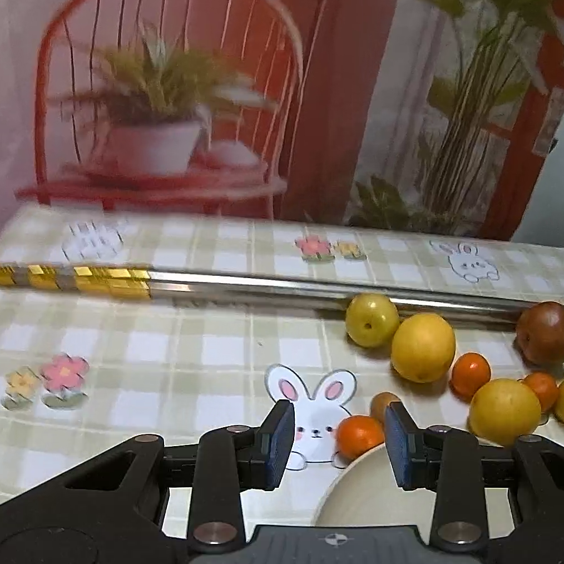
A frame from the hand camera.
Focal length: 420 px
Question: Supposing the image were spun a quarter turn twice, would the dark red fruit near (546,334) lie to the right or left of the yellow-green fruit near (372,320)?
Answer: left

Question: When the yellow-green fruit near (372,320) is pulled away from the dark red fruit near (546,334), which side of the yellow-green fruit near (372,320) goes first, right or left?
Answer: left

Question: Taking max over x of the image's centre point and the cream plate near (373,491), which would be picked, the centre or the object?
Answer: the object

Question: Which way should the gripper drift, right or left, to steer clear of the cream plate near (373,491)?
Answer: left

